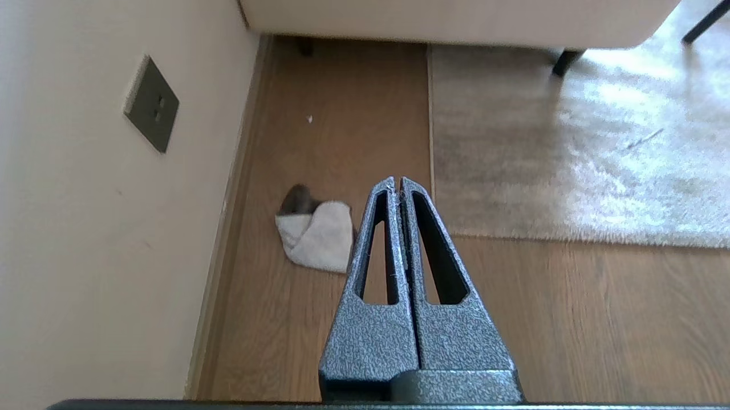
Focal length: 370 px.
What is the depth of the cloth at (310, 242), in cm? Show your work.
Actual size ≈ 13.9 cm
Opposite edges: (305, 266), (320, 201)
Size in the image = √((320 − 305)² + (266 − 201)²) = 67 px
Depth = focal length × actual size / size in the image = 370 × 13.9 / 67 = 76.8 cm
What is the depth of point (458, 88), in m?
0.92
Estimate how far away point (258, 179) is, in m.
0.82
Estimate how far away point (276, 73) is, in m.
0.94
